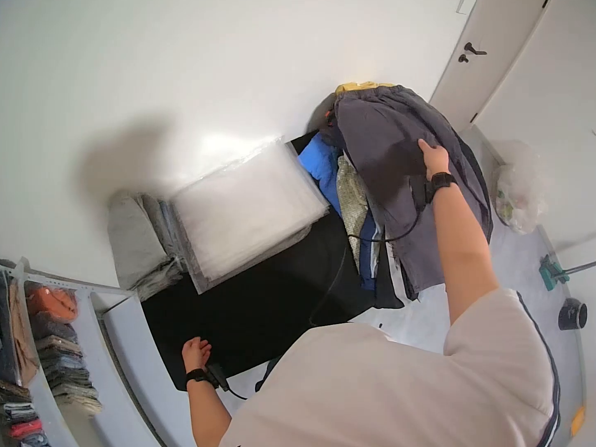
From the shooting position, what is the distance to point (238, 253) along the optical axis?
711 millimetres

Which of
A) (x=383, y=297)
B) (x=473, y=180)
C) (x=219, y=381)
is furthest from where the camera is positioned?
(x=383, y=297)

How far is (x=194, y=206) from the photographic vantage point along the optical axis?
77.4cm

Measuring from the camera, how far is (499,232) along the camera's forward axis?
1521 millimetres

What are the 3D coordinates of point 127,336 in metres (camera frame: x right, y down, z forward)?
(-0.967, 0.636, 1.086)

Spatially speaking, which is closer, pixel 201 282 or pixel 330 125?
pixel 201 282

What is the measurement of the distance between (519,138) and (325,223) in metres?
1.81

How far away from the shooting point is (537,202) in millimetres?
1170

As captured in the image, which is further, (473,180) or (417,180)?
(473,180)

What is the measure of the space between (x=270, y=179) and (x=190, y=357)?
56.6cm

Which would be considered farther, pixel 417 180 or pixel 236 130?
pixel 236 130

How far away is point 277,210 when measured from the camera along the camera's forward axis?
2.460ft

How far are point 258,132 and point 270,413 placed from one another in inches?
30.52

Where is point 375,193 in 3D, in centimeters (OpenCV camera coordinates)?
(19.9, -7.9, 62.9)

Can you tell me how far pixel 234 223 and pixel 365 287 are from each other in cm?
42.6

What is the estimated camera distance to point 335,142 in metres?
0.79

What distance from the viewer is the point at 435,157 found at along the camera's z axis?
0.48 meters

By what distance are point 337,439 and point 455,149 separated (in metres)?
0.64

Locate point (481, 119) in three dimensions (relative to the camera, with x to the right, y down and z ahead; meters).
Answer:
(1.559, -0.896, 1.607)

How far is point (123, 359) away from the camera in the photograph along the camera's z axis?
1.08 m

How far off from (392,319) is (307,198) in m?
1.02

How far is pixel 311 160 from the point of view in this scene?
80.4cm

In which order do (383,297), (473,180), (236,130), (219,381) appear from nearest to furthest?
(219,381) < (473,180) < (383,297) < (236,130)
